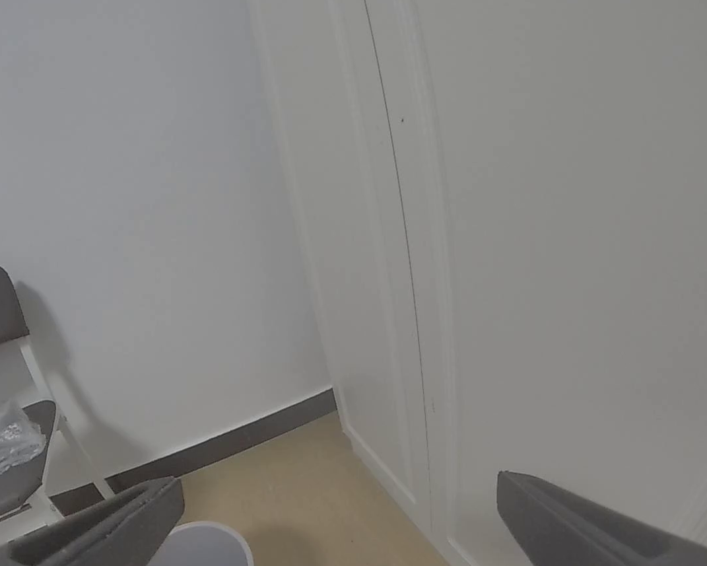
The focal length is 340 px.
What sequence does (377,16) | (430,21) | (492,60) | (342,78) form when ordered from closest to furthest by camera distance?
(492,60) < (430,21) < (377,16) < (342,78)

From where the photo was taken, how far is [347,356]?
679mm

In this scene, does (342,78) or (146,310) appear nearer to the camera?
(342,78)

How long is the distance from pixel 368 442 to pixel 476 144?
0.679m

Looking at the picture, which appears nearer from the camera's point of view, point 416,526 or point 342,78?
point 342,78

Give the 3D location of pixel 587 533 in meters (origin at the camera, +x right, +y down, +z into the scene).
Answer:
(0.050, 0.051, 0.052)

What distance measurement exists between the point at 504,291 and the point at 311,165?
39.0cm

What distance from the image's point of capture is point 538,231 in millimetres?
236

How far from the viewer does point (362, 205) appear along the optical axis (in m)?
0.449

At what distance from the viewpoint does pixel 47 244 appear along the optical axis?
0.636m

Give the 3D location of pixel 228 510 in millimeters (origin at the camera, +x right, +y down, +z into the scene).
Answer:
(-335, 608, 761)

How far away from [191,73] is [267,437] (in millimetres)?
1083

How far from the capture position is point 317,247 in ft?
2.090

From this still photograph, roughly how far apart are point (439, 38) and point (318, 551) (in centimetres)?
90.5

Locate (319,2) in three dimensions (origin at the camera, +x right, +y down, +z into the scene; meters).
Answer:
(-0.039, -0.365, 0.372)

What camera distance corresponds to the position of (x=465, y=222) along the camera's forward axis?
0.986ft

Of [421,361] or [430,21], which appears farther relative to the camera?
[421,361]

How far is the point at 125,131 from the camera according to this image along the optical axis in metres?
0.685

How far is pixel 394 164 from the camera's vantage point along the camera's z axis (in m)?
0.362

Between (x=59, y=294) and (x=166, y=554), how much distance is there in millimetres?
651

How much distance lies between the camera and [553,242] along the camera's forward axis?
8.95 inches

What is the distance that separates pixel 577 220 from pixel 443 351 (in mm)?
220

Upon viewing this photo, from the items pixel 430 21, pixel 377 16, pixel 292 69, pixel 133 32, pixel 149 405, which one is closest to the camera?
pixel 430 21
